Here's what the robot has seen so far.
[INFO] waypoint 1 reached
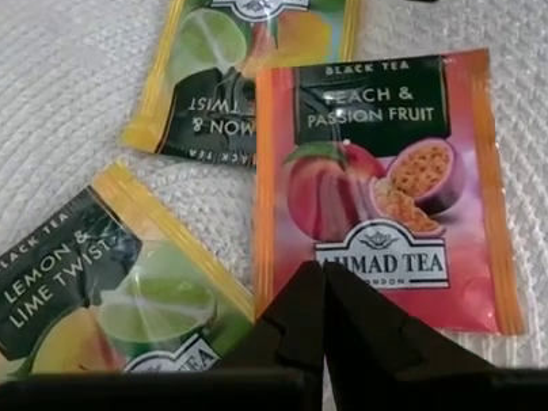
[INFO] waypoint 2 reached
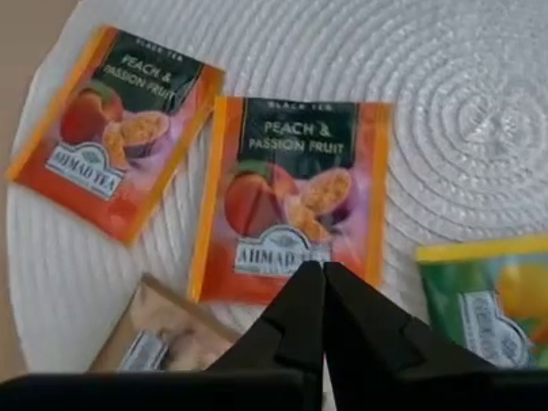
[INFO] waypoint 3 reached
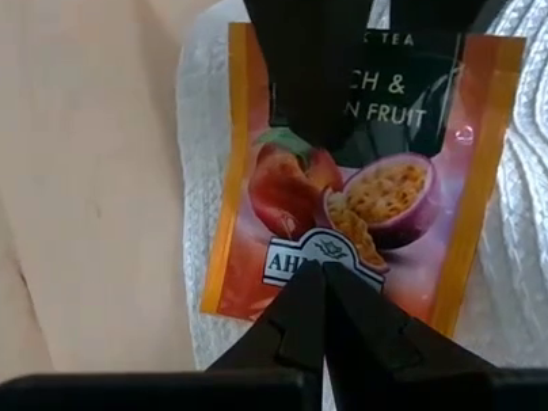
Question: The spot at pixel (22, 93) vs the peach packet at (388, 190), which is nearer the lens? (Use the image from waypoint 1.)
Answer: The peach packet at (388, 190).

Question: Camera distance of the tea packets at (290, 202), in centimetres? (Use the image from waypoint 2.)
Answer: 15.3 cm.

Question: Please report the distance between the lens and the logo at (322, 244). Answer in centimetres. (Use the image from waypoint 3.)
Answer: 11.1 cm.

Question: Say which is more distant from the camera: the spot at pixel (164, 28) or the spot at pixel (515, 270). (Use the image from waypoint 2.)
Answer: The spot at pixel (164, 28).

